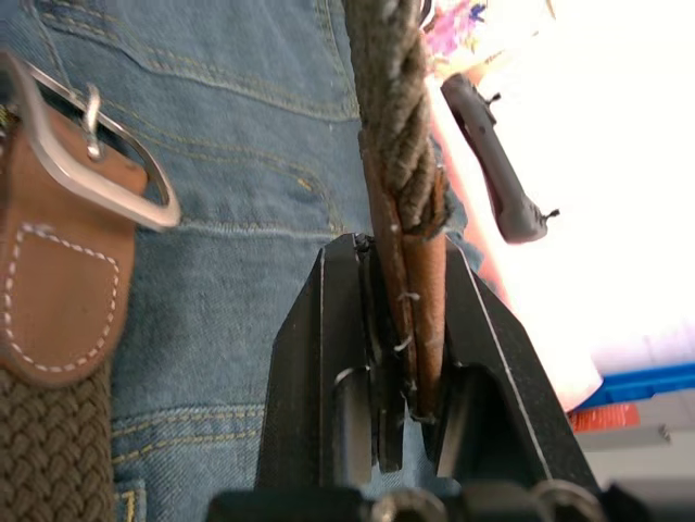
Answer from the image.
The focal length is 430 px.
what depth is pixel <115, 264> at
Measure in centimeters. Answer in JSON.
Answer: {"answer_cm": 10.5}
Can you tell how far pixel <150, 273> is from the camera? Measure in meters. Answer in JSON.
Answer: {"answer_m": 0.125}
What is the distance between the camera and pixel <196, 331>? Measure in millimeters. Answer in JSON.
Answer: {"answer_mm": 129}
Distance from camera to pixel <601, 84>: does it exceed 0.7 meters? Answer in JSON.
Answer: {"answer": false}
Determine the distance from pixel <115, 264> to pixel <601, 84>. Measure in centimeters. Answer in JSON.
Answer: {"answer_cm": 56.7}
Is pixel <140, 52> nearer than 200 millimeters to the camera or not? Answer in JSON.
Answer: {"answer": true}
